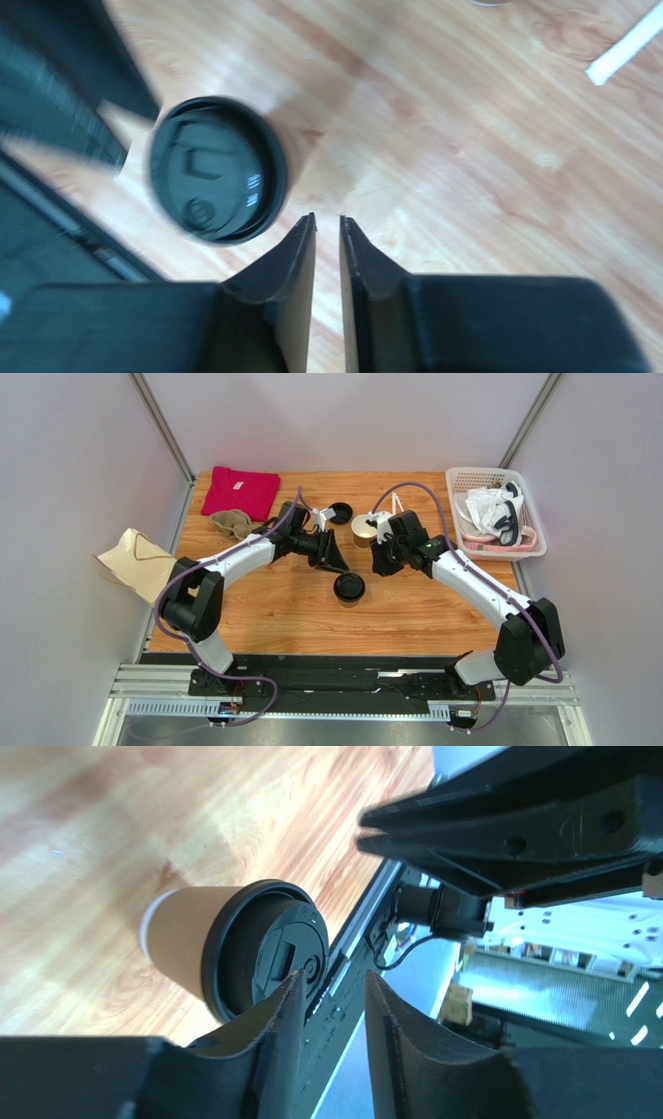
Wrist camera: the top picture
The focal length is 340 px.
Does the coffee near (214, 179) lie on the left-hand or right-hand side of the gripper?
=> Easy: left.
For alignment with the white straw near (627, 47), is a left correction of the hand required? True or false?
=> false
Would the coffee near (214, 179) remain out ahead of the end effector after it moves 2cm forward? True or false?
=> true
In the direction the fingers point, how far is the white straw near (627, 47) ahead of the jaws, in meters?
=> Estimated 0.127m.
